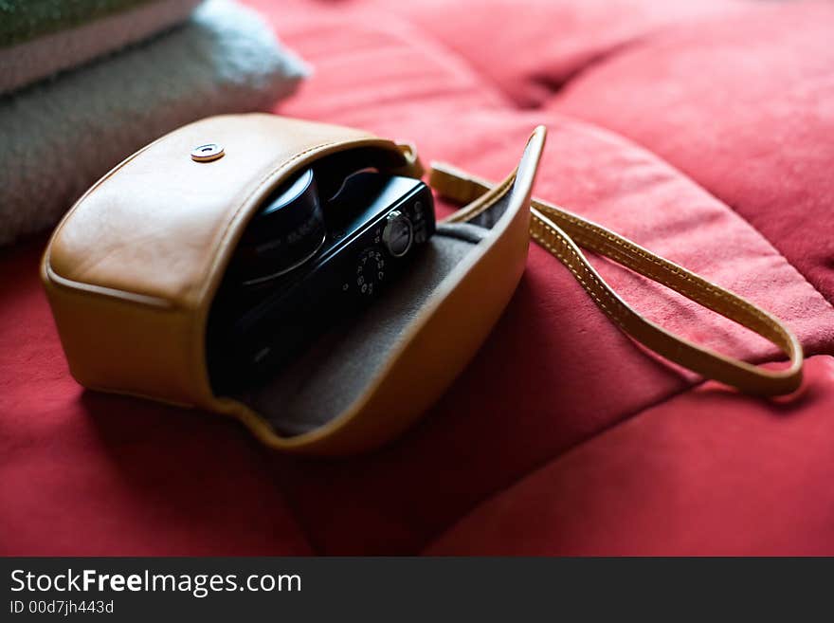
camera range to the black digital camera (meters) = 0.43
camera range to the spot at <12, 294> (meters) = 0.49
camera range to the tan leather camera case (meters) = 0.40
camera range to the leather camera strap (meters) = 0.47
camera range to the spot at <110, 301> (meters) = 0.40
